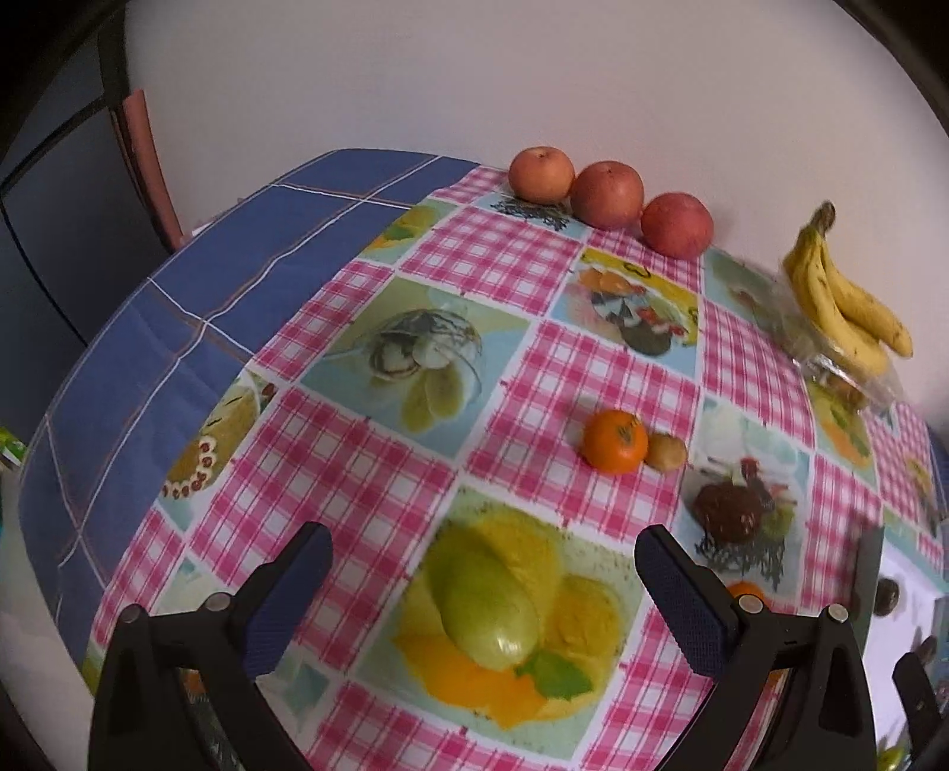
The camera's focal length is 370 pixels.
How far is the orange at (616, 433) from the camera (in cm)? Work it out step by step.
True size ~ 3.3 cm
Edges: (609, 473), (621, 410)
Size in pixels = sqrt((621 - 609)**2 + (473 - 410)**2) = 64 px
Depth = focal length * true size / size in pixels = 370 * 3.3 / 64 = 19.1 cm
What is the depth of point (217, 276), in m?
0.278
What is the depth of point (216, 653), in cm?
4.4
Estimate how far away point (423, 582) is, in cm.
16.3
